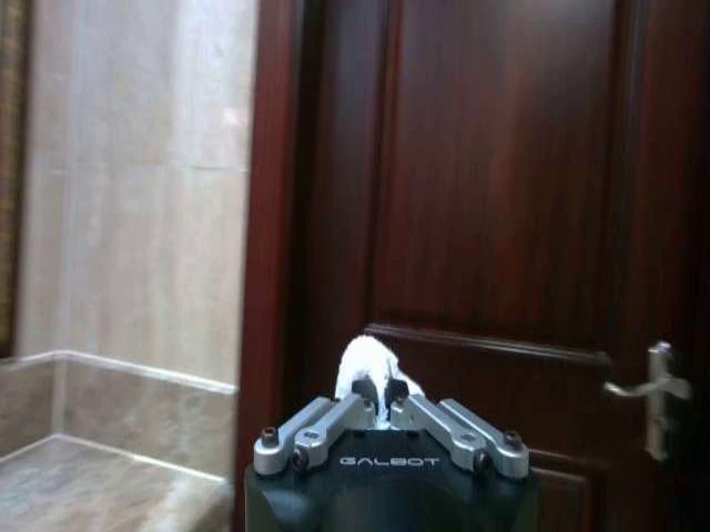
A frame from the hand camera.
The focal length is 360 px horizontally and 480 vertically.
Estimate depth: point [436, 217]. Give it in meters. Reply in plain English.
Point [436, 217] lies at roughly 0.656 metres from the camera.
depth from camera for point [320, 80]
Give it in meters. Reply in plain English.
Looking through the camera, point [320, 80] is about 0.694 metres away.
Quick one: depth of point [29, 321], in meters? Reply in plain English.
By my estimate, point [29, 321] is 0.634 metres from the camera.
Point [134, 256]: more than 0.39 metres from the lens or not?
yes
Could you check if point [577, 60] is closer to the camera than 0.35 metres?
no
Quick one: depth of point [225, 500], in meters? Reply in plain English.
In camera coordinates, point [225, 500] has a depth of 0.604 metres.
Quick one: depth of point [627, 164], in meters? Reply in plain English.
Looking through the camera, point [627, 164] is about 0.592 metres away.
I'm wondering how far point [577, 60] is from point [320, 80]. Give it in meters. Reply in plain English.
The Euclidean distance from point [320, 80] to point [577, 60] measures 0.454 metres.
